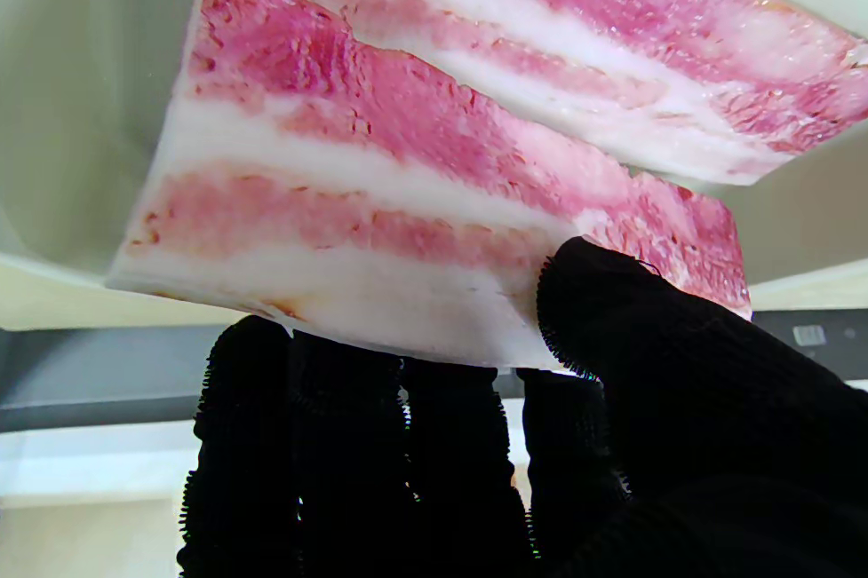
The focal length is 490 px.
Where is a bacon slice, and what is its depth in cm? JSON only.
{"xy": [360, 207], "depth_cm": 8.7}
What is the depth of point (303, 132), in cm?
8.1
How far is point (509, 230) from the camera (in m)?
0.100
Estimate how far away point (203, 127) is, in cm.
7.5
